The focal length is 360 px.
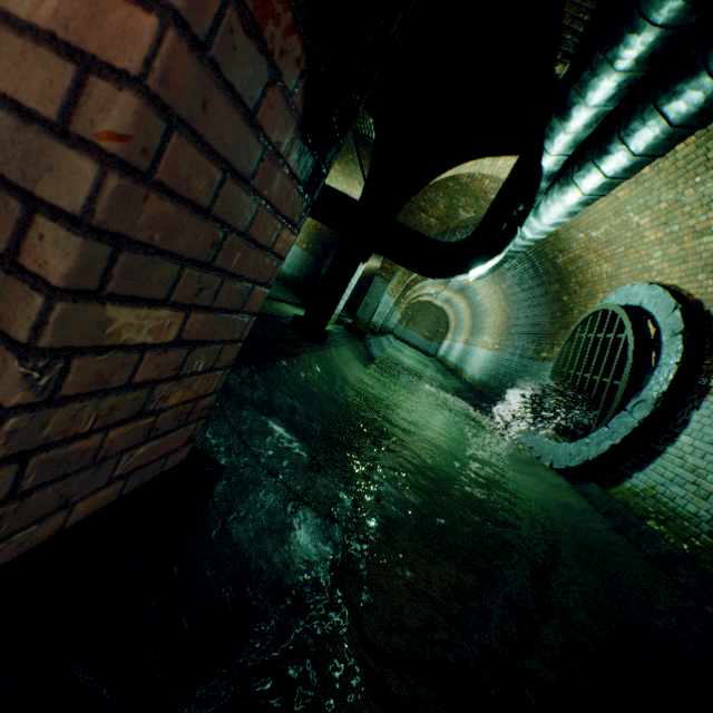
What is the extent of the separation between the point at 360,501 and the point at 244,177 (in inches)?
88.6

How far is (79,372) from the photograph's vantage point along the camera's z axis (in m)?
0.58

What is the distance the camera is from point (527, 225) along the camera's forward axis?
6238 mm

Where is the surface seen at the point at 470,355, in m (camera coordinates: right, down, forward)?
(5.80, -0.03, 18.11)

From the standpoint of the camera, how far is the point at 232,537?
153 cm

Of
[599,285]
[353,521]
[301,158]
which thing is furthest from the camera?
[599,285]

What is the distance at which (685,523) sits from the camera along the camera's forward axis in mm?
3672

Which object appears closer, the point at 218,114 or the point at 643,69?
the point at 218,114

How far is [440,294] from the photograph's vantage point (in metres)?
25.1

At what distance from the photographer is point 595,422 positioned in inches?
216

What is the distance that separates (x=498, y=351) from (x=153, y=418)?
14048 millimetres

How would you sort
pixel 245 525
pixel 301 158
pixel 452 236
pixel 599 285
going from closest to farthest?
pixel 301 158, pixel 245 525, pixel 599 285, pixel 452 236

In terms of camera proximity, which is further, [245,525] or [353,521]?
[353,521]

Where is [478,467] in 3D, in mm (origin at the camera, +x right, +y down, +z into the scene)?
(1881, 1709, 5496)

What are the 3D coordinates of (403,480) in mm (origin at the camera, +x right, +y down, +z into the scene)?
(473, 1242, 3564)

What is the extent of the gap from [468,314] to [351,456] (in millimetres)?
20776

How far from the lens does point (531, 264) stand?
1009 centimetres

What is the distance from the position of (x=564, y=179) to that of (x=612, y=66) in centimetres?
162

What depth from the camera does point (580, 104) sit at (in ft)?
12.3

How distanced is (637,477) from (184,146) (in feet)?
19.2

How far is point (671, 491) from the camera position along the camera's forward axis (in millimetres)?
4000

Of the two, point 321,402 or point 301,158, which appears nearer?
point 301,158

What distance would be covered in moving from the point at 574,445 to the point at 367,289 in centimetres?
3072
